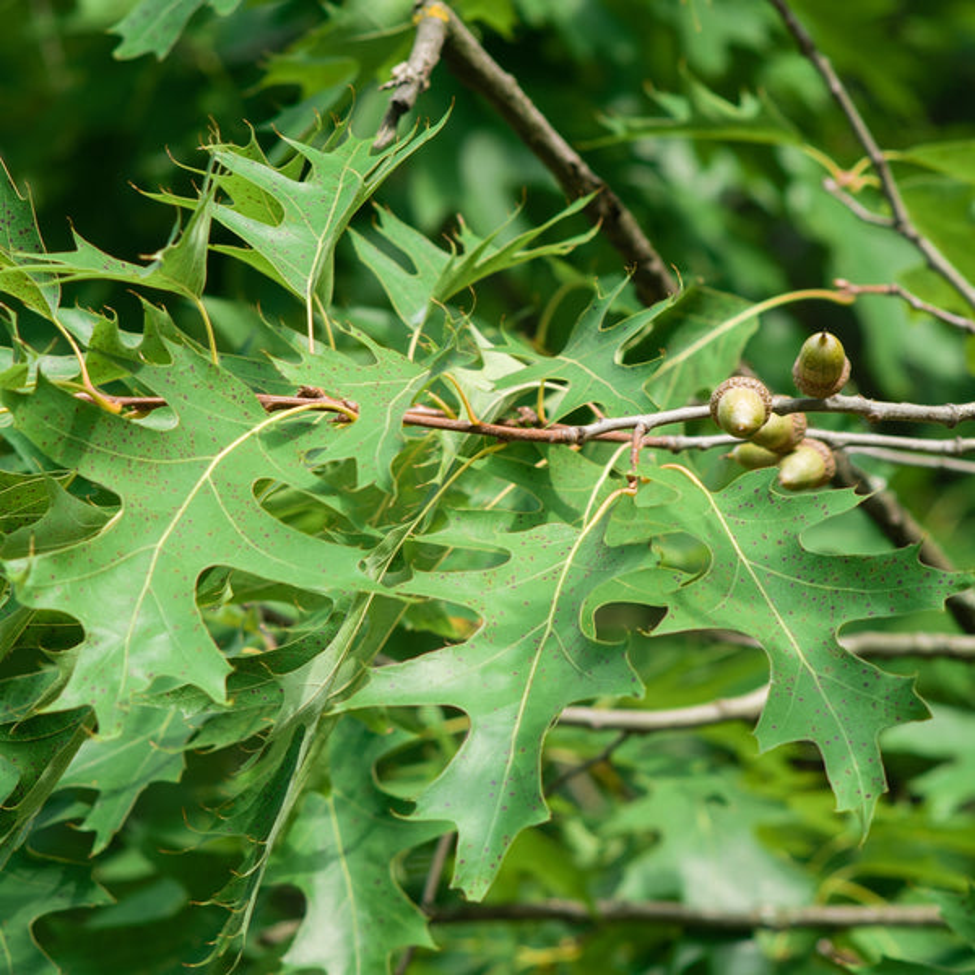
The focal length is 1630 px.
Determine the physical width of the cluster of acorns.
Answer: 1.6in
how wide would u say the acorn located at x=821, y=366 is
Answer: 0.6in
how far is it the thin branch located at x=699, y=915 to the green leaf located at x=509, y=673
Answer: 11.4in
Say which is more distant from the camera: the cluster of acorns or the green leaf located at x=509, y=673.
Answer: the cluster of acorns
